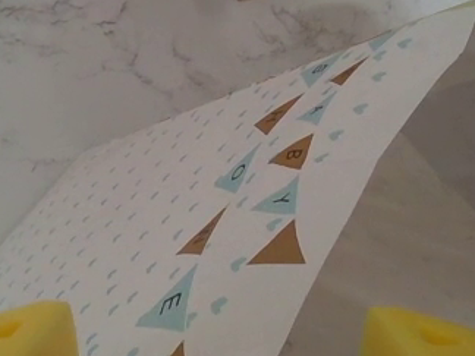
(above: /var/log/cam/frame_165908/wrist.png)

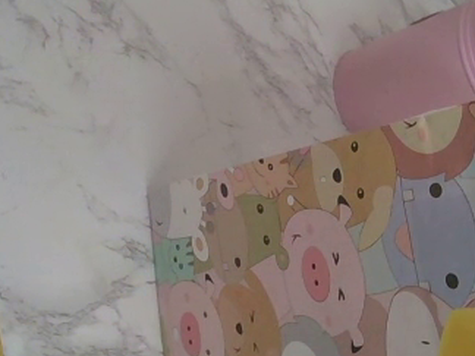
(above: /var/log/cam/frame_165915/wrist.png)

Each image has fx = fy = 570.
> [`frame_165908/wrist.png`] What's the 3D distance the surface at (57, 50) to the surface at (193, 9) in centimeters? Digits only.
10.9
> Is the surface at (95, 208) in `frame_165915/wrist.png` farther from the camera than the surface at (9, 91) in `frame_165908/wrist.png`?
Yes.
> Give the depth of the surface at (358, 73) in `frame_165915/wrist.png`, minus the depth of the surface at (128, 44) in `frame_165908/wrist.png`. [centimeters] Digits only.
17.2
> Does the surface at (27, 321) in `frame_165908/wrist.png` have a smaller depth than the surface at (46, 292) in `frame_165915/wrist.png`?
Yes.
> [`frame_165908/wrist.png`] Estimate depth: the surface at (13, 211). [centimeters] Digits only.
32.6
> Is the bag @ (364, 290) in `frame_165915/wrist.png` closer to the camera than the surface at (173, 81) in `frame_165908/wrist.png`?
Yes.
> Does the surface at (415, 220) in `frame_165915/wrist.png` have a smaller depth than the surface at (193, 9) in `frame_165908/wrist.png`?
Yes.
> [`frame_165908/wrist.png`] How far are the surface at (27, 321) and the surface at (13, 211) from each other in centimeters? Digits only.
26.3
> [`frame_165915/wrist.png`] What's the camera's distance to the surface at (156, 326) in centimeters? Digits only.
40.4
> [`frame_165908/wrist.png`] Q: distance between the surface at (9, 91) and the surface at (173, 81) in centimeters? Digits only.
11.2
